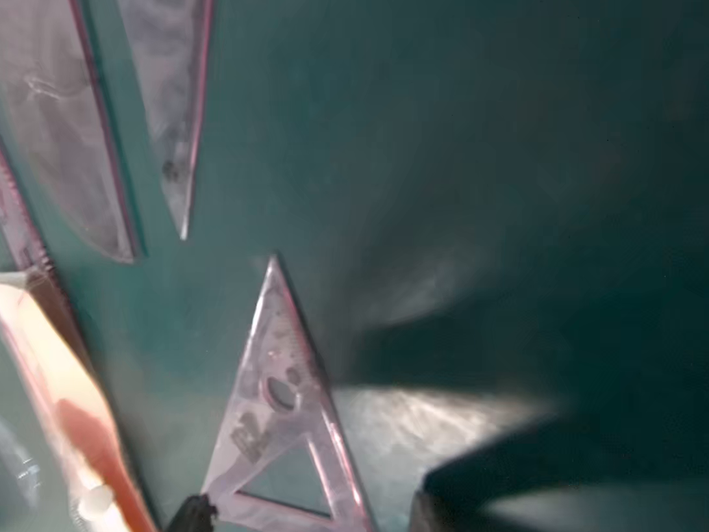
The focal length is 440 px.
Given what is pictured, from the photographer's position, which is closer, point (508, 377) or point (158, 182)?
point (508, 377)

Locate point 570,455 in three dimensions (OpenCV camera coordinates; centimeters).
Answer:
(3.7, 3.1, 8.1)

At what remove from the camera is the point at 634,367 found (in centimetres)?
7.2

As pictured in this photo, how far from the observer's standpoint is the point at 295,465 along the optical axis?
0.120 meters

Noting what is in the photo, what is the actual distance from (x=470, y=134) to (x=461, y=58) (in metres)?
0.011

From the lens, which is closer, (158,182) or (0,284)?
(158,182)

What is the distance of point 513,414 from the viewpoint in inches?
3.32

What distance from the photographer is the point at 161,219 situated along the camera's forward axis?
0.119m

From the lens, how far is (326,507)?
0.119m

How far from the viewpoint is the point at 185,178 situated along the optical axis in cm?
10.9

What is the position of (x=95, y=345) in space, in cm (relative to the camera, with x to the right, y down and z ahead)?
(-10.7, 3.0, 16.5)

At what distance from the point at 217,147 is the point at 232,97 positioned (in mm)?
12

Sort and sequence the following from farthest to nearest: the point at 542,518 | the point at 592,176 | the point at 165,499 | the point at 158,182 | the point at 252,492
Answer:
the point at 165,499 > the point at 252,492 > the point at 158,182 > the point at 542,518 > the point at 592,176

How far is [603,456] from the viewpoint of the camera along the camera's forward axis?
7.8 cm

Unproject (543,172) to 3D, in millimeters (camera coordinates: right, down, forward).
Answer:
(27, -13, 70)

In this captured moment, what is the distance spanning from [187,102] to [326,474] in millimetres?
94

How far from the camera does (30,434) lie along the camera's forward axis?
257 millimetres

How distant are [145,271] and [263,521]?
85mm

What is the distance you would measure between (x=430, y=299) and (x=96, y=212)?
0.113 metres

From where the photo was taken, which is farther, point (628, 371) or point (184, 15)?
point (184, 15)

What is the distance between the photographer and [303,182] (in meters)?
0.091

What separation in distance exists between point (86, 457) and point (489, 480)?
7.81 inches

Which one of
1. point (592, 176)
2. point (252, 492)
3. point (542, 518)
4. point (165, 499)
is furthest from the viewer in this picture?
point (165, 499)
